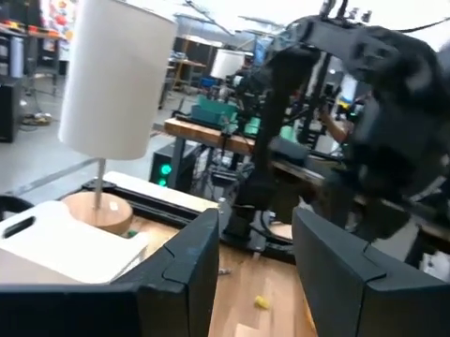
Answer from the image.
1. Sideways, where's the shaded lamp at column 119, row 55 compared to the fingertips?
Just about 18.3 centimeters left.
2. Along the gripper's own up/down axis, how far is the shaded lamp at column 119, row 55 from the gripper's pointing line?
Offset is 6.4 centimeters up.
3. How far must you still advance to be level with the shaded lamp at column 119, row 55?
Around 40.0 centimeters forward.
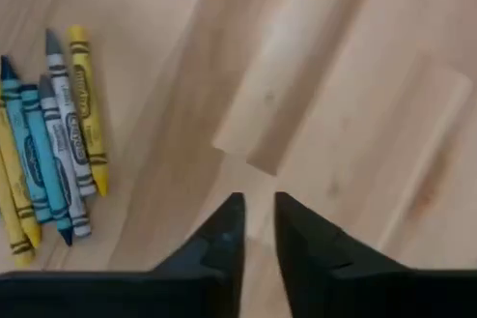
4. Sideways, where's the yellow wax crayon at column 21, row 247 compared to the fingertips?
Just about 12.6 centimeters left.
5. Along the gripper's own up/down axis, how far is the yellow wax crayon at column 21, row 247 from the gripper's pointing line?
Offset is 5.1 centimeters down.
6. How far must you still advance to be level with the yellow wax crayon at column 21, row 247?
Around 4.6 centimeters forward.
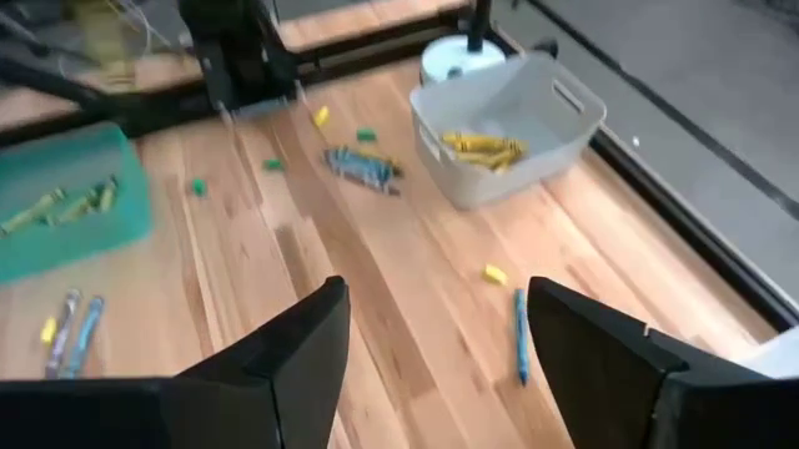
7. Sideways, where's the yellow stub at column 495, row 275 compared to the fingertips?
Just about 7.9 centimeters right.
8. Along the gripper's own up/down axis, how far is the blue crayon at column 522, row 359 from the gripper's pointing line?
Offset is 19.2 centimeters down.
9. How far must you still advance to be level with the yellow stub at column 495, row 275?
Around 27.7 centimeters forward.
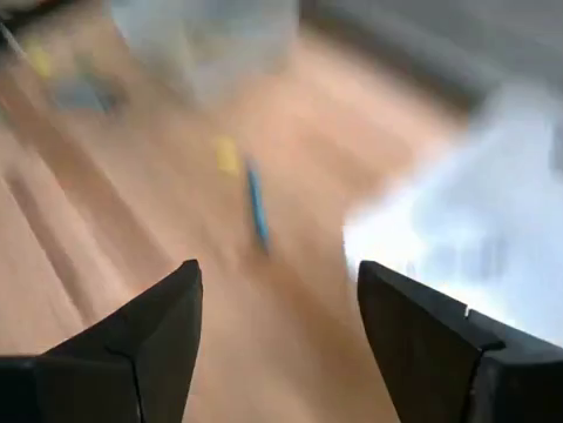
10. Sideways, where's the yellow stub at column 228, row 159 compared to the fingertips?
Just about 3.4 centimeters left.
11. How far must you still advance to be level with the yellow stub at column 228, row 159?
Around 28.6 centimeters forward.
